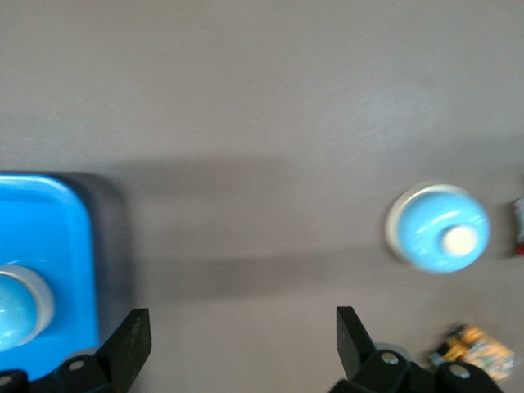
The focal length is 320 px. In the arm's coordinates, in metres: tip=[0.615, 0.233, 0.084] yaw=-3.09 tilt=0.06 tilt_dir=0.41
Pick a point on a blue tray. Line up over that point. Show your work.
Blue tray: at (44, 217)
Where the gripper would land: (254, 258)
Error right in the picture ~ -0.164 m
Error up in the picture ~ 0.035 m
Picture right, in the arm's axes = (cos(yaw), sin(yaw)) = (cos(-3.09), sin(-3.09)) = (-0.999, -0.052)
Picture up, in the arm's axes = (-sin(yaw), cos(yaw)) = (0.052, -0.999)
Move = error right * picture right + error up * picture up = -0.164 * (-0.999, -0.052) + 0.035 * (0.052, -0.999) = (0.166, -0.026) m
New position = tip + move = (0.615, 0.233) + (0.166, -0.026) = (0.781, 0.207) m
Distance to move = sqrt(0.166**2 + (-0.026)**2) = 0.168 m
Lined up to begin with (within 0.02 m)? 0.168 >= 0.02, so no
